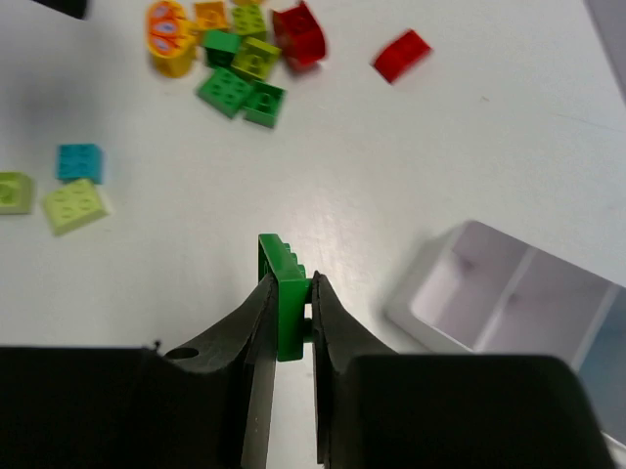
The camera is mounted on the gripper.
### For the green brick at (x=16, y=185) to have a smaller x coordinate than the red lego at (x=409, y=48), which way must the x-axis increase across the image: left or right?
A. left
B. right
B.

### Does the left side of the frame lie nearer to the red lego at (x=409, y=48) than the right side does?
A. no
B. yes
A.

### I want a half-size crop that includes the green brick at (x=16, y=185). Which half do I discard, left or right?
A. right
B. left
A.

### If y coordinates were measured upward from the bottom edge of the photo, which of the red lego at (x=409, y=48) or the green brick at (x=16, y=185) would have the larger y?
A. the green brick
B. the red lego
B.

